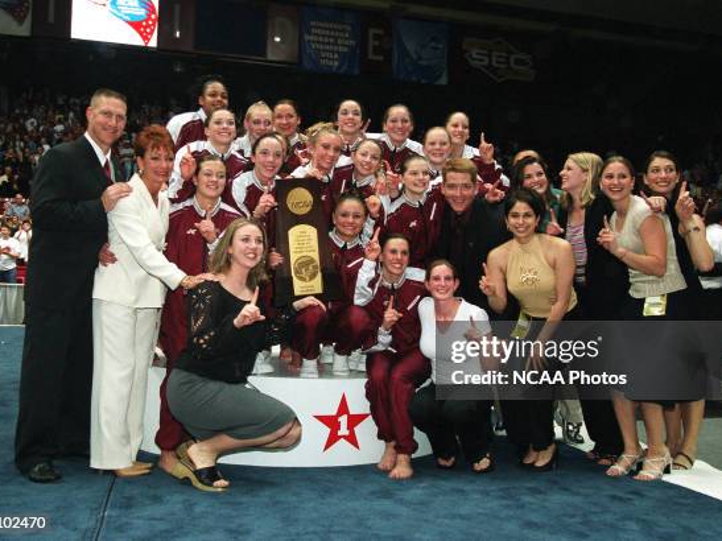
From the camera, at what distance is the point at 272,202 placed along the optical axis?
4286 mm

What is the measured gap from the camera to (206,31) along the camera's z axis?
1732 cm

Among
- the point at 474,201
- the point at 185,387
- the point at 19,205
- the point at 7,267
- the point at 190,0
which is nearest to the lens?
the point at 185,387

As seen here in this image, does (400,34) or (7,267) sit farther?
(400,34)

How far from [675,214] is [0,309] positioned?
31.2 feet

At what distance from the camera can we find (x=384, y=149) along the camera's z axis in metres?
5.63

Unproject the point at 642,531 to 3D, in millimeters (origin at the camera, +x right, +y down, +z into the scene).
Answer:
(1219, 1130, 3276)

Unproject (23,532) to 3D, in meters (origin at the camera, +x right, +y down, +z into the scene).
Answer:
(-1.33, 1.03, 2.97)

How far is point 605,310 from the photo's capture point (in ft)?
14.1

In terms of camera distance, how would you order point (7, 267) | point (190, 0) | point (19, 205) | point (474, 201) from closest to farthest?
point (474, 201)
point (7, 267)
point (19, 205)
point (190, 0)

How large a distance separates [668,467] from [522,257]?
143 cm

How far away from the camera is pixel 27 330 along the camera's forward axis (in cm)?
377

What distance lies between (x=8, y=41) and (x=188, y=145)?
51.0 feet

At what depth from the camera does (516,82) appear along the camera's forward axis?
2058 cm

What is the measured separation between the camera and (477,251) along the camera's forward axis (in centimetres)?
455

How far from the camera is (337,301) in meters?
4.45

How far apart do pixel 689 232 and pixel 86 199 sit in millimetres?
3163

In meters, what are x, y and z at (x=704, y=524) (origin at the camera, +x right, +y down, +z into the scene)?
(1.54, 1.14, 3.40)

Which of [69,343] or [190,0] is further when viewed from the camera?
[190,0]

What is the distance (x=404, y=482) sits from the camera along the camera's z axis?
155 inches

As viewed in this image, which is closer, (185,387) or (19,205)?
(185,387)

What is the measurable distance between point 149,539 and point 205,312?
3.51ft

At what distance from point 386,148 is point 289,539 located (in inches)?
130
